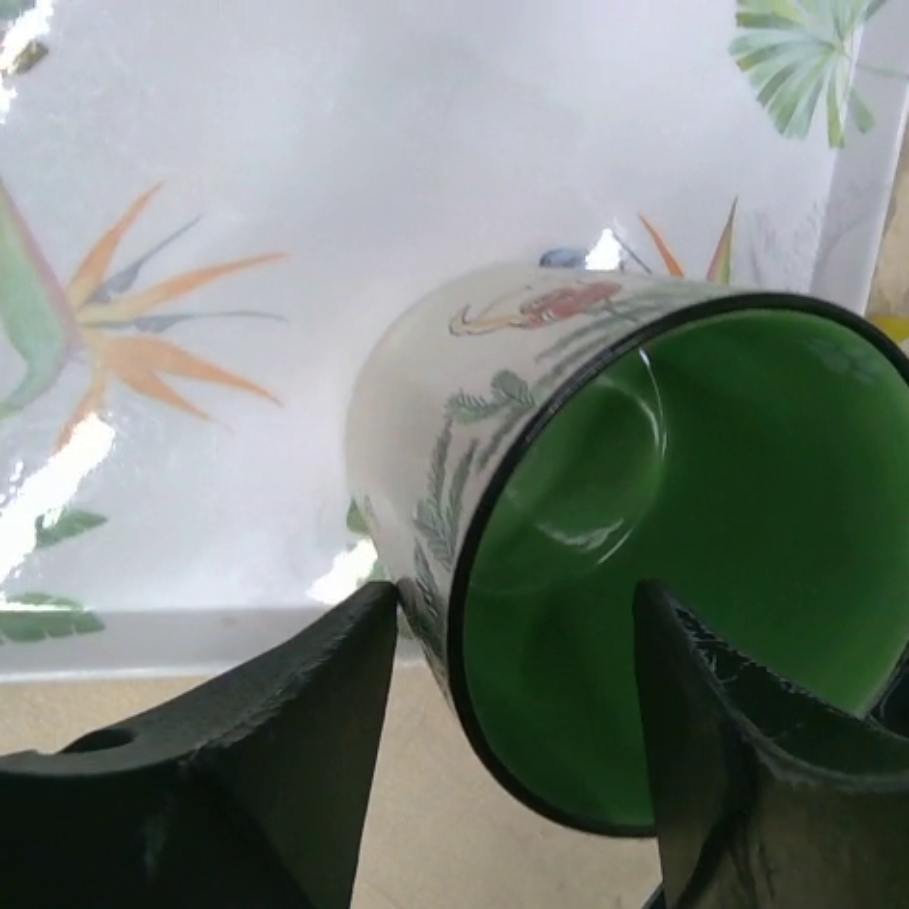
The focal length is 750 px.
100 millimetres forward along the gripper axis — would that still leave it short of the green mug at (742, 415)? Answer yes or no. No.
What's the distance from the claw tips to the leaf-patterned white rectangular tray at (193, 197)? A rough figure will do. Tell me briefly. About 123 millimetres from the leaf-patterned white rectangular tray at (193, 197).
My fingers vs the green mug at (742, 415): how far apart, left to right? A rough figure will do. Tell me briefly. Maybe 52 millimetres right.
